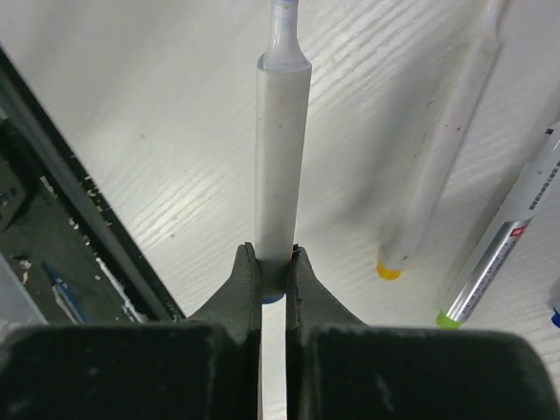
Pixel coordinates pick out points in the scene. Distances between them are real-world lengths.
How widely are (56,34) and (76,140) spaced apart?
6.0cm

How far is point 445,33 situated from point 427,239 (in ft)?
0.245

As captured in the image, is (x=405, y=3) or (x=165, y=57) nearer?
(x=405, y=3)

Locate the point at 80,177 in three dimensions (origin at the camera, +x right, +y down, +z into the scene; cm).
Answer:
(-13.4, -2.2, 24.9)

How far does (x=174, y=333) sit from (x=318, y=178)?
13.2cm

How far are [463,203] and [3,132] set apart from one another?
293mm

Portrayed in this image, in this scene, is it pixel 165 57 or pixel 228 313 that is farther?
pixel 165 57

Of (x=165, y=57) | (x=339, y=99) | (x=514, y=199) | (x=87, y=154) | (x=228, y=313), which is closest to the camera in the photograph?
(x=228, y=313)

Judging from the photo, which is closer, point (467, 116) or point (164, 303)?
point (467, 116)

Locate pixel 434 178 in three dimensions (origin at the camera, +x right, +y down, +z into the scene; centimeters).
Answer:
(5.6, -1.2, 13.5)

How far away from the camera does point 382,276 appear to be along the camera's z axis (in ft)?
0.499

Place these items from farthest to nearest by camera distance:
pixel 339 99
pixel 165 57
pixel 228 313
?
pixel 165 57
pixel 339 99
pixel 228 313

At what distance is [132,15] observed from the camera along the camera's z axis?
17.9 centimetres

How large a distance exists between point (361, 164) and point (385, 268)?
0.043m

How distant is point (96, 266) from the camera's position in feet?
0.855

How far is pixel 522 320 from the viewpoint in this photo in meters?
0.140

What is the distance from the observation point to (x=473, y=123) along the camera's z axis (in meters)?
0.127

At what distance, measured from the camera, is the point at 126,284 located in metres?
0.258

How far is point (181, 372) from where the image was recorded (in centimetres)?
3.2

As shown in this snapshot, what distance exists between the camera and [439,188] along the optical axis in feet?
0.451

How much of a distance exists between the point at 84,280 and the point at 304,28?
0.767ft

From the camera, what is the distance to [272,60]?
3.12 inches

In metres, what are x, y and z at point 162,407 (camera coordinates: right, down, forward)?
(-0.010, 0.016, 0.031)
